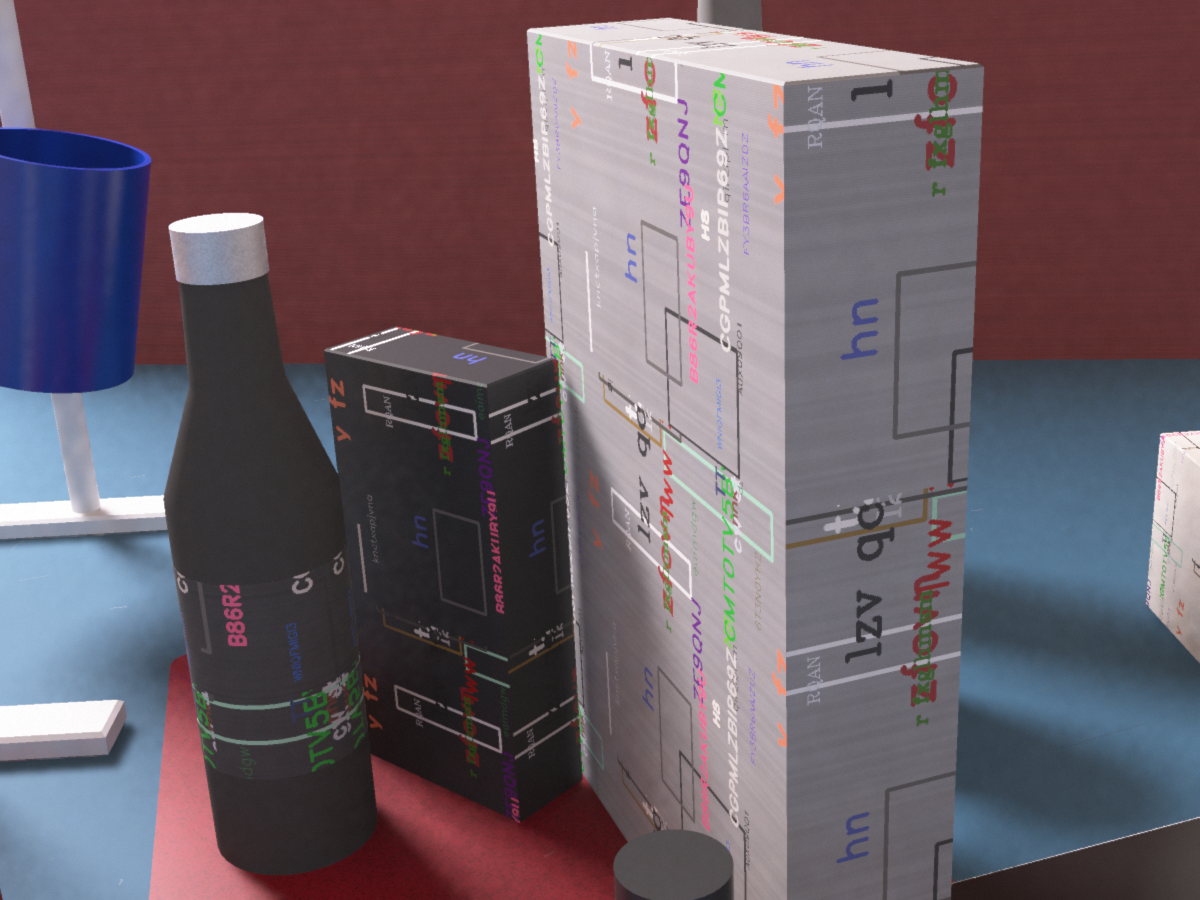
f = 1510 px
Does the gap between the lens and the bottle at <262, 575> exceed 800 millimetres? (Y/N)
N
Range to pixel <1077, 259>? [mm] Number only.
1057
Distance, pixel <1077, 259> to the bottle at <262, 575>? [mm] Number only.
731
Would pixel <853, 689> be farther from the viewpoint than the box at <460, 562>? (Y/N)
N
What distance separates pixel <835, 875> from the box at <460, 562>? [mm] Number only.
187
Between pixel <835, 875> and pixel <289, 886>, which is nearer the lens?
pixel <835, 875>
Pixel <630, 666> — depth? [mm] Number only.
516
